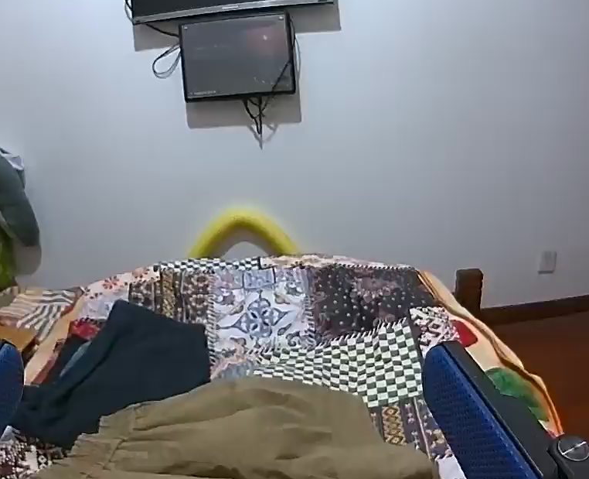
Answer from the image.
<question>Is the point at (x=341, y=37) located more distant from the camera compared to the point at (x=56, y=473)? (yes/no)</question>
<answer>Yes.</answer>
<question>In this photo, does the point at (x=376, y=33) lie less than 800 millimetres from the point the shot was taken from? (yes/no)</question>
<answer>No.</answer>
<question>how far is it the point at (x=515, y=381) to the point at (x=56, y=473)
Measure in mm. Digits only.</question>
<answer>576</answer>
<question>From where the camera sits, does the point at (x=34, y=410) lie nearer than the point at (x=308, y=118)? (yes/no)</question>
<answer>Yes.</answer>
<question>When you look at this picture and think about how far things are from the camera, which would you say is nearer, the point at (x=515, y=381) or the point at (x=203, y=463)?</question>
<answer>point at (x=203, y=463)</answer>
